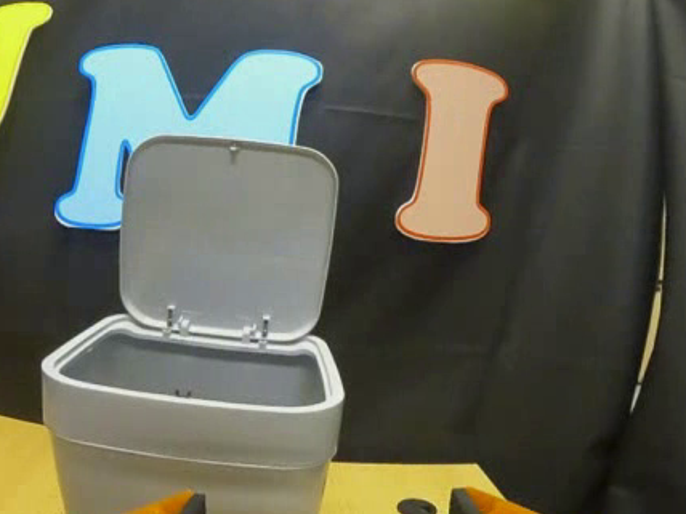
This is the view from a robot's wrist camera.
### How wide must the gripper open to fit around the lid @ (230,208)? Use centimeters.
~19.5 centimeters

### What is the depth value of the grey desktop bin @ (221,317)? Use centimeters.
~47.8 centimeters

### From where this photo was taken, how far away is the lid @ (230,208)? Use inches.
~17.5 inches

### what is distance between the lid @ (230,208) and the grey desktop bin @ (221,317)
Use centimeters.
~11.8 centimeters

